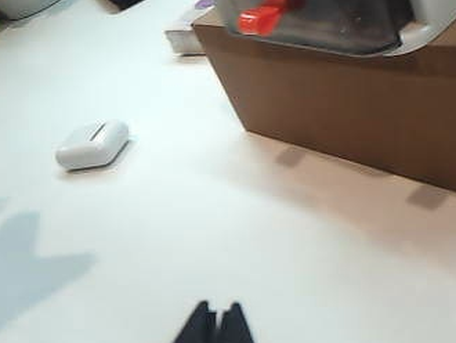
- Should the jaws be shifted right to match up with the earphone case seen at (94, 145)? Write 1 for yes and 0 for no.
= 0
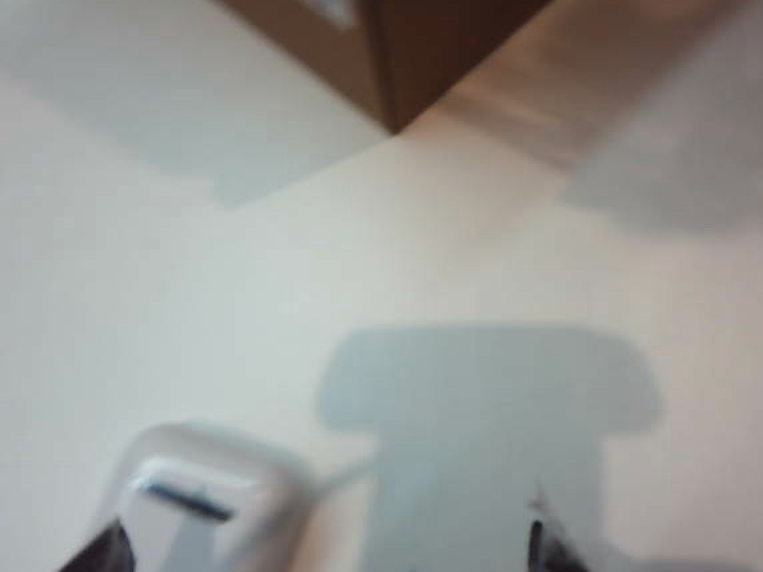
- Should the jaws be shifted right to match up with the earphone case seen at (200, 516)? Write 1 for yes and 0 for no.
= 0
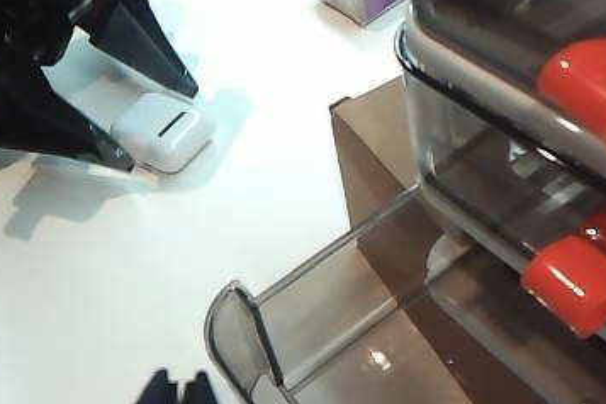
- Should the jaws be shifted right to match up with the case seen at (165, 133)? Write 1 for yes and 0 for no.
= 0
